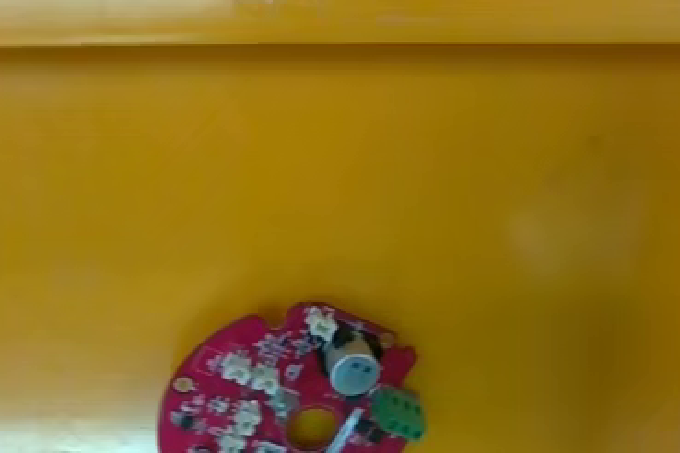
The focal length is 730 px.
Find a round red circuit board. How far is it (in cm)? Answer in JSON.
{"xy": [234, 413], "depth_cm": 24.5}
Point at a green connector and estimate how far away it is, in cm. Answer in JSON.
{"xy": [400, 413], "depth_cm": 24.8}
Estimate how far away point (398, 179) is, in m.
0.238
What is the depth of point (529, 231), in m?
0.247
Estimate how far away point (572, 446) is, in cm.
27.4
